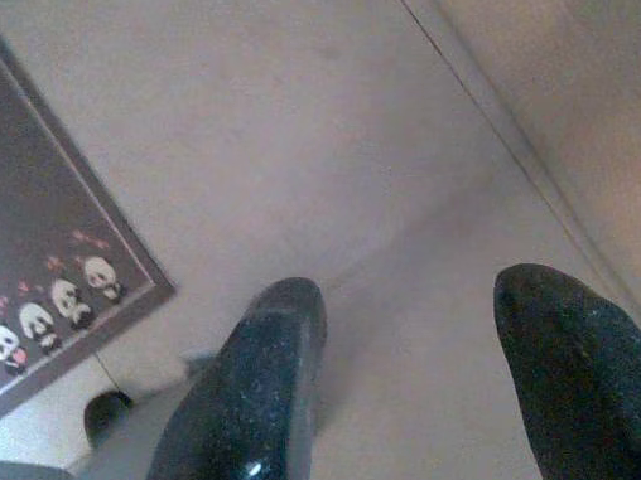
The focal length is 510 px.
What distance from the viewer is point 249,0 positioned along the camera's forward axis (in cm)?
67.2

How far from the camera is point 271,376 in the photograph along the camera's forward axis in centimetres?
6.5

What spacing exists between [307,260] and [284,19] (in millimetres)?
315

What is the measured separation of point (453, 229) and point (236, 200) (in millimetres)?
278

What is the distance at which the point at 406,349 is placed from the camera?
62.8 centimetres

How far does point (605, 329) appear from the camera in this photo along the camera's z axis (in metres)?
0.068

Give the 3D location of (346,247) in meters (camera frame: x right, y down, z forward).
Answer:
(0.033, 0.010, 0.647)

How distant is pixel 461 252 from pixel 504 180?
0.353 ft

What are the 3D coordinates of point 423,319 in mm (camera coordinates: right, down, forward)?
(128, 99, 630)

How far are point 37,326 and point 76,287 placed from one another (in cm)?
7.1

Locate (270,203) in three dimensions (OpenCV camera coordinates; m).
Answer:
(-0.063, -0.046, 0.654)

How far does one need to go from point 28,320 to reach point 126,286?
0.134 metres

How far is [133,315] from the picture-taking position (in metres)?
0.649

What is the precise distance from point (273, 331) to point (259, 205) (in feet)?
1.935

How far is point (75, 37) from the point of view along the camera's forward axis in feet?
2.195

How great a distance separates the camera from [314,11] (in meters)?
0.667

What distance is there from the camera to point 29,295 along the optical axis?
0.655 metres

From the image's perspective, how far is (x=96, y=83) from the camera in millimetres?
667
